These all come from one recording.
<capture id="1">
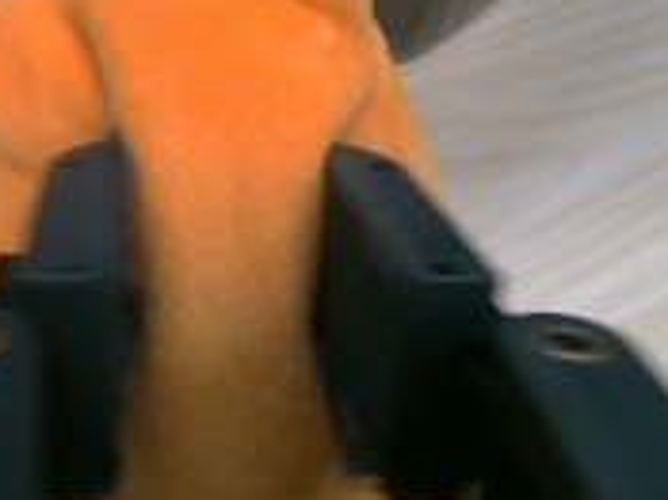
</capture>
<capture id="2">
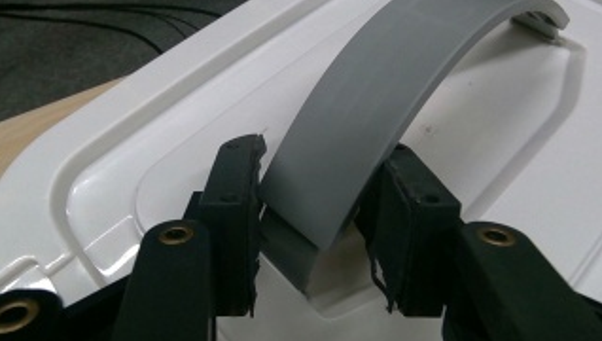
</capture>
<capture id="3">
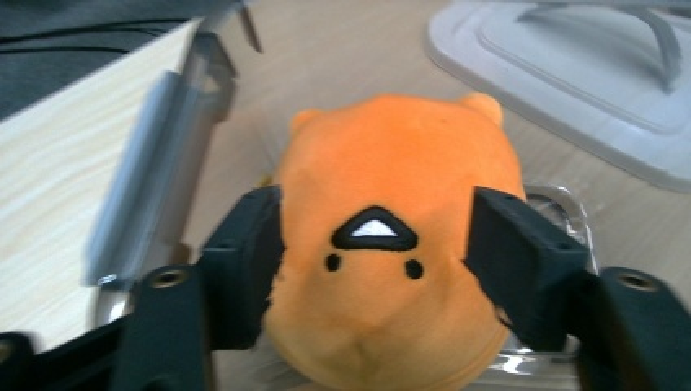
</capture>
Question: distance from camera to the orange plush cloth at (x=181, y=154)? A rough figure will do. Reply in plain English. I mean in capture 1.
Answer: Somewhere near 10 cm.

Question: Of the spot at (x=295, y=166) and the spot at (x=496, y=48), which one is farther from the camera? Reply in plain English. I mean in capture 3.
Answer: The spot at (x=496, y=48) is deeper.

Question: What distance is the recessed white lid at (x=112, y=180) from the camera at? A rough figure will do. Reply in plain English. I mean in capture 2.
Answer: Roughly 18 cm.

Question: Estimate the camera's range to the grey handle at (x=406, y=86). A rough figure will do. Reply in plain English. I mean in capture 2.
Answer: The camera is 10 cm from the grey handle at (x=406, y=86).

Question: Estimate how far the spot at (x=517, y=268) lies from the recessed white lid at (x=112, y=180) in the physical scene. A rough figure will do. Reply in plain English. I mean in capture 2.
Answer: I'd say 17 cm.

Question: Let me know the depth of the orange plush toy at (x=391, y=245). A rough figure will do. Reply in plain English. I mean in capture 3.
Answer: Around 12 cm.

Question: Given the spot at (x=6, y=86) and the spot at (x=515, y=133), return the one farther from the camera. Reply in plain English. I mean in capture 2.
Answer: Looks like the spot at (x=6, y=86).

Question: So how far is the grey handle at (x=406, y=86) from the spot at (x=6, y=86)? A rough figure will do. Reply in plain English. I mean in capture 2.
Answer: I'd say 141 cm.

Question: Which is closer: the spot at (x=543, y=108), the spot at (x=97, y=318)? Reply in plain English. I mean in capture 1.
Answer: The spot at (x=97, y=318) is in front.

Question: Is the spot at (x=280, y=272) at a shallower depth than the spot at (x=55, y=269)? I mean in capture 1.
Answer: no

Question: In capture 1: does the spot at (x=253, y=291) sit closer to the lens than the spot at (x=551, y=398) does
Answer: no

